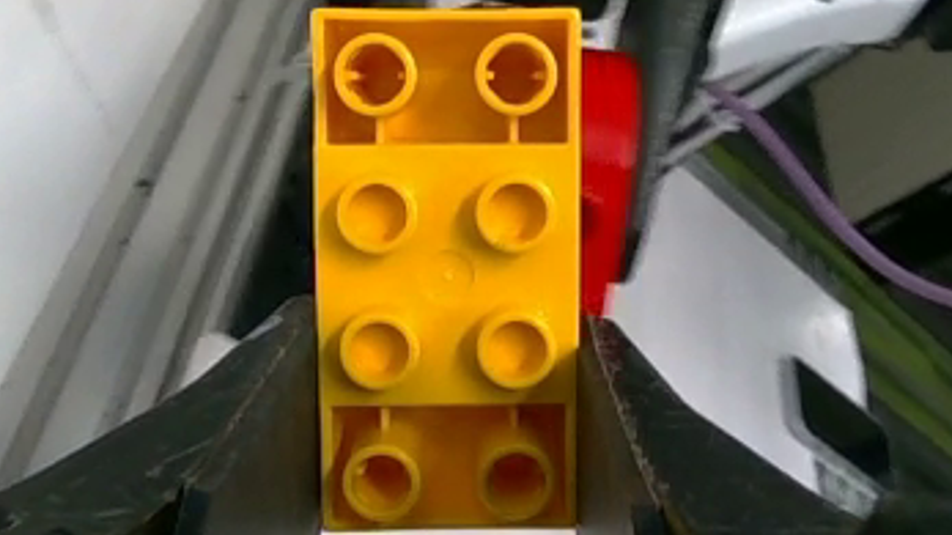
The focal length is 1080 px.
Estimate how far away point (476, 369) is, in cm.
13.3
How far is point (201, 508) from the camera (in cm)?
8.3
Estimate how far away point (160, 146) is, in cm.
54.4
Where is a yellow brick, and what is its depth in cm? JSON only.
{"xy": [448, 237], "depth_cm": 13.4}
